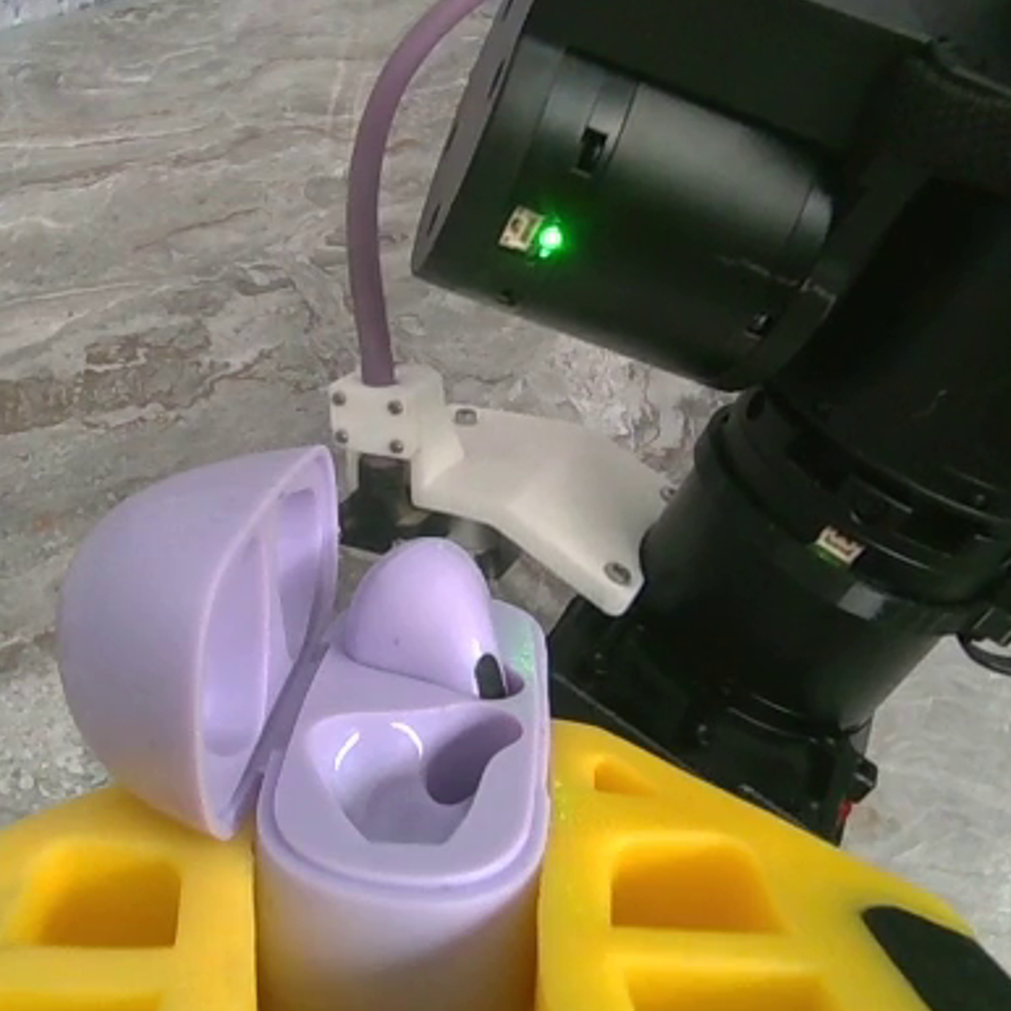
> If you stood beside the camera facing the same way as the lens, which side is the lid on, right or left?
left
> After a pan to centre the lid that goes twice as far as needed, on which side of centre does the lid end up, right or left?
right
